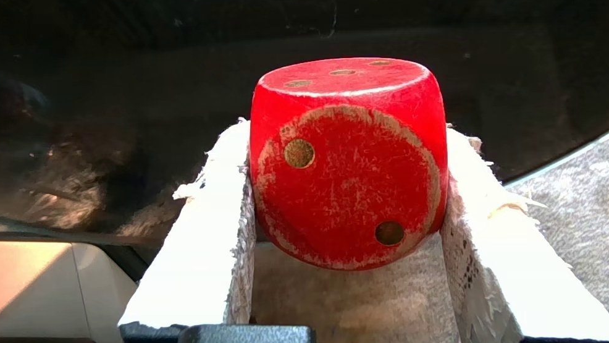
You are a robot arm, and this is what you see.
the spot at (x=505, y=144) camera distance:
9 inches.
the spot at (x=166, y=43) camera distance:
9 inches.
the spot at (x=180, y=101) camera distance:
9 inches.
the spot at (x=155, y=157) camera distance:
9 inches.
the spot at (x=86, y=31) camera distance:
9 inches.
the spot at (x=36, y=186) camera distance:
9 inches.
